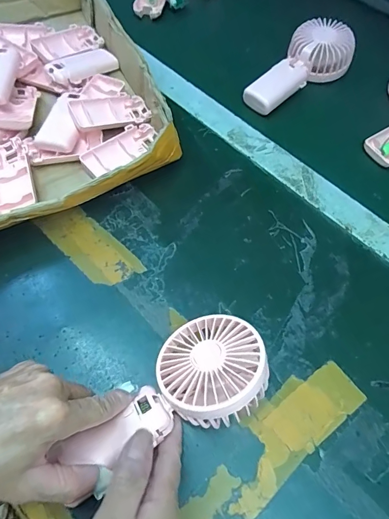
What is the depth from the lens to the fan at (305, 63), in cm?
49.9
